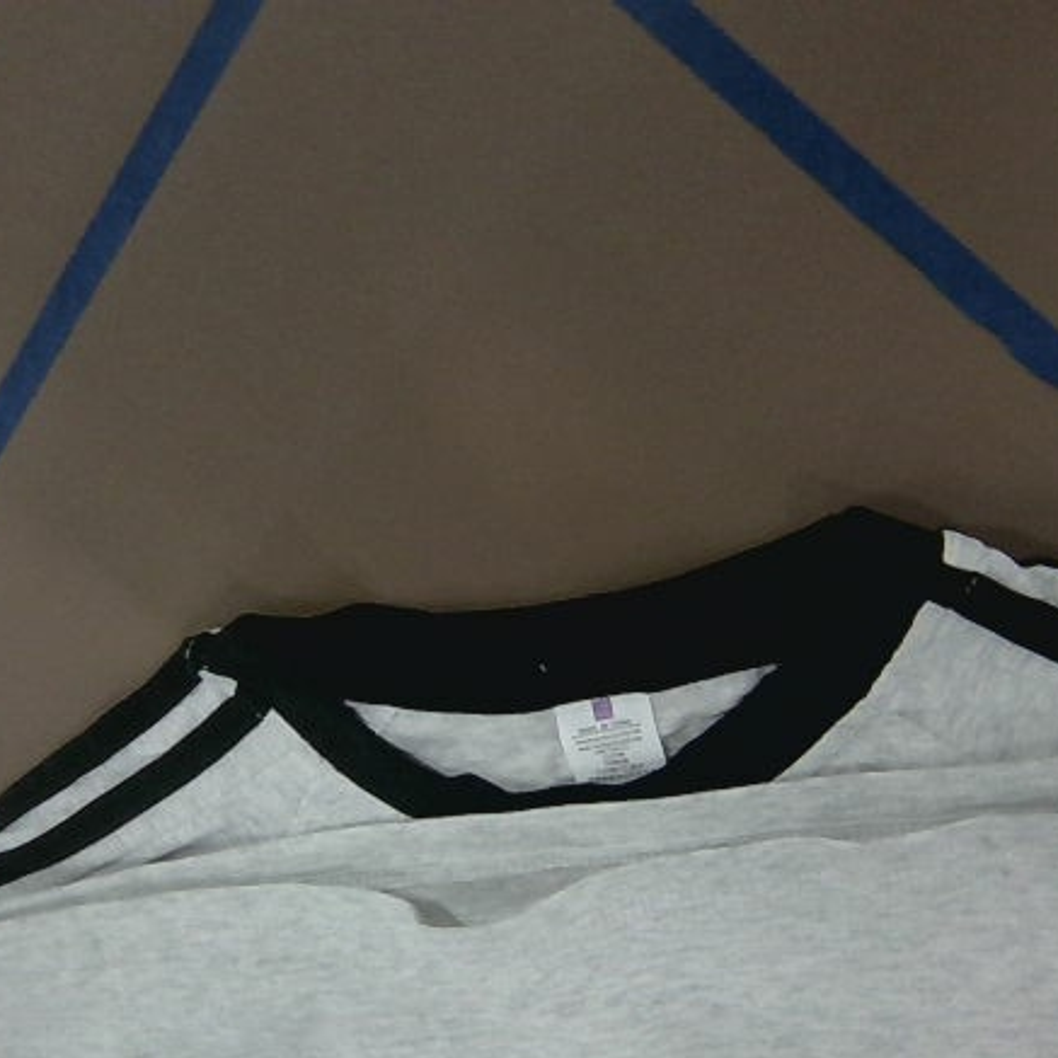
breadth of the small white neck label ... 25 millimeters.
